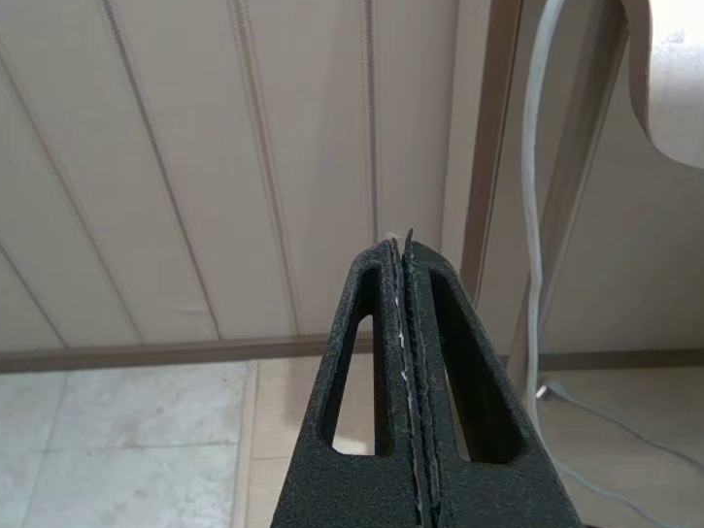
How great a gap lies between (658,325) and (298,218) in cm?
59.2

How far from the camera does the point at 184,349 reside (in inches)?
43.26

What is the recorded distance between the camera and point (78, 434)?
3.347 feet

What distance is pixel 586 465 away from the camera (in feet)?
3.125

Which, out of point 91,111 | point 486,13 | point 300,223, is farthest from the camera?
point 300,223

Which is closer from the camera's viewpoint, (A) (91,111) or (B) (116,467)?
(A) (91,111)

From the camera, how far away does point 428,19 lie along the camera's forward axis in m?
0.681

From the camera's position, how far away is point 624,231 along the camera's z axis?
33.34 inches

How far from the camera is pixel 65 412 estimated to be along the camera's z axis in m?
1.048

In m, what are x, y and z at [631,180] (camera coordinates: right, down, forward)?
(0.339, -0.100, 0.780)

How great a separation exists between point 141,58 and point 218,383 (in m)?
0.562

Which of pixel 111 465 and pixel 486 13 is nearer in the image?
pixel 486 13

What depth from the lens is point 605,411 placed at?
1007 mm

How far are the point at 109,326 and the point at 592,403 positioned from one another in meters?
0.792

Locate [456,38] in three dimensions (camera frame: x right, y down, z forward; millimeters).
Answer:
(114, -240, 695)

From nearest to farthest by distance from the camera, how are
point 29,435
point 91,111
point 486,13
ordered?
point 486,13 < point 91,111 < point 29,435

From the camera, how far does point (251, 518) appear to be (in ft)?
2.981

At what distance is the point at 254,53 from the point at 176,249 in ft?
1.099

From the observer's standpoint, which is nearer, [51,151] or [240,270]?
[51,151]

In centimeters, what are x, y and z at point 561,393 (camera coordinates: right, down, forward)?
(33.7, 20.7, 102.1)

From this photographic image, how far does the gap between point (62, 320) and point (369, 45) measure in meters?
0.676

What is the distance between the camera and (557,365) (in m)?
1.067

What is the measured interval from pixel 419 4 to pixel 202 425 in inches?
27.55
